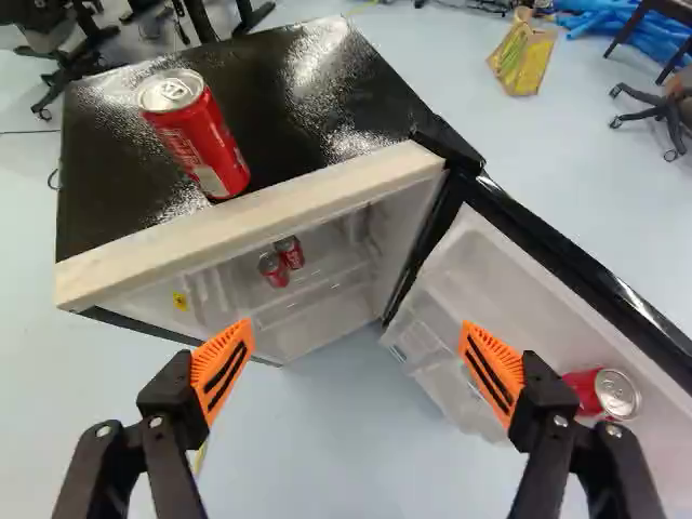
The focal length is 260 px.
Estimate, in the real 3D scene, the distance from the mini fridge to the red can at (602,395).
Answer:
My estimate is 42.9 cm.
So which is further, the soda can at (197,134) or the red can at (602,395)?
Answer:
I think the red can.
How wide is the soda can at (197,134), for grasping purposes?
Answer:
Around 5.7 cm, I'd say.
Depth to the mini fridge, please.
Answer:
Roughly 27.7 cm from the viewpoint.
